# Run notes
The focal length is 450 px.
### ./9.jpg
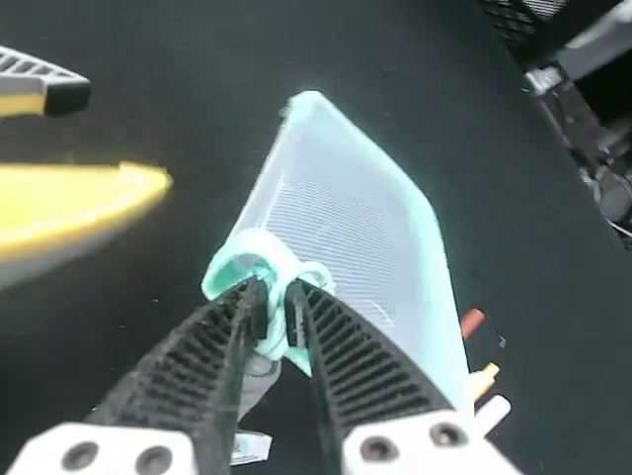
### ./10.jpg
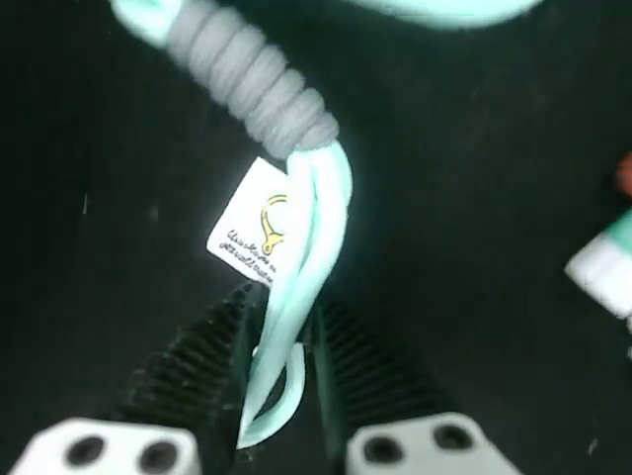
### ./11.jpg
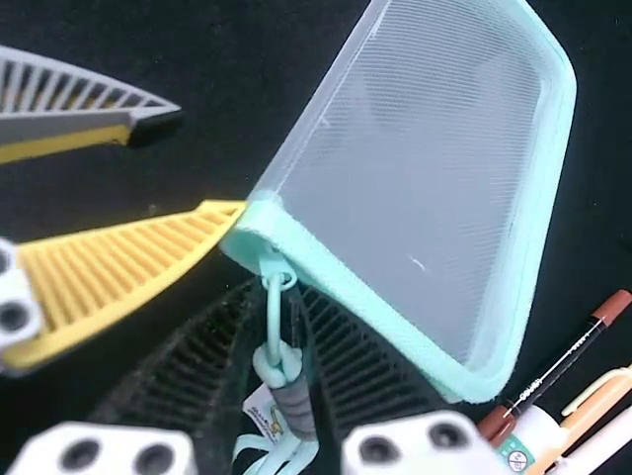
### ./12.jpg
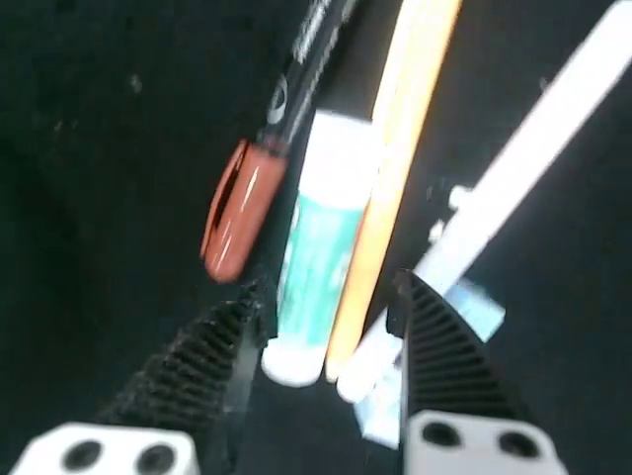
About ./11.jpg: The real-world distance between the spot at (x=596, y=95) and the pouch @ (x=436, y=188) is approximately 161 millimeters.
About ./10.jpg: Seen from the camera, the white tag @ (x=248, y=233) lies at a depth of 135 millimeters.
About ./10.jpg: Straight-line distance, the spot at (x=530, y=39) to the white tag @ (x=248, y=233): 90 millimeters.
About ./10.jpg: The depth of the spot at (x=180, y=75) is 117 millimeters.
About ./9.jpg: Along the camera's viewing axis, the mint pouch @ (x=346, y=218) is 290 millimeters out.
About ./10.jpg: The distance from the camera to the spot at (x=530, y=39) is 111 millimeters.
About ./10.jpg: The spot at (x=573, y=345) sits 149 millimeters from the camera.
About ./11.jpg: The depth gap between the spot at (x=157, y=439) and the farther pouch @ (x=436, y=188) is 123 millimeters.
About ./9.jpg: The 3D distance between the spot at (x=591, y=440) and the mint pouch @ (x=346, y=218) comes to 257 millimeters.
